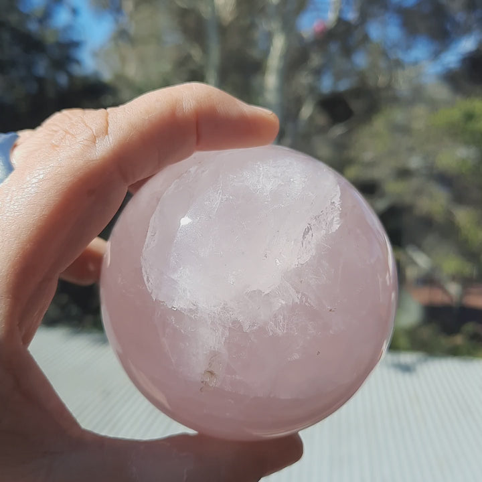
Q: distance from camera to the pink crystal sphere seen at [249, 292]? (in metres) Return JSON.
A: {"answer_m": 0.20}
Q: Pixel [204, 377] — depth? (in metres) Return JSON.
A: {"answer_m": 0.20}
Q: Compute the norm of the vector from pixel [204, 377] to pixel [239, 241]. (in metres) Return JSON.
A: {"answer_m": 0.04}
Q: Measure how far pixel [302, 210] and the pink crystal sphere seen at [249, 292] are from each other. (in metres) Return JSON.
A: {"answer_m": 0.03}
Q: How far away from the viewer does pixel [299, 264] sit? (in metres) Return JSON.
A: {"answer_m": 0.20}
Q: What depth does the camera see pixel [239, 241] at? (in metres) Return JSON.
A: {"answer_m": 0.20}
